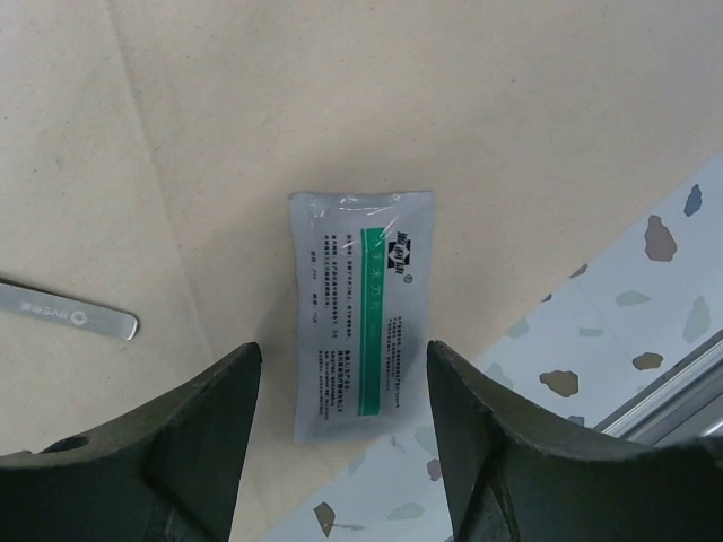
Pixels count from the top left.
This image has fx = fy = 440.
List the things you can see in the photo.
A silver packet with a green stripe, a metal strip, a beige surface, a speckled white surface, a shiny metal bar and two dark gripper fingers.
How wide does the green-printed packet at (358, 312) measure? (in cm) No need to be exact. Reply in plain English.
The green-printed packet at (358, 312) is approximately 5 cm in width.
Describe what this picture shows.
Two dark gripper fingers are positioned either side of a small silver packet with a green stripe and Chinese text, lying on a beige surface beside a speckled white one, with a metal strip to the left.
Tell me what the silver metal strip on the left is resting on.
It is resting on a plain beige surface.
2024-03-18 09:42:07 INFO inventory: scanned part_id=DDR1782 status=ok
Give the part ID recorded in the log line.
DDR1782
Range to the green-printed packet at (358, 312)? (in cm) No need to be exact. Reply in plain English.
The green-printed packet at (358, 312) sits 15 cm from the camera.
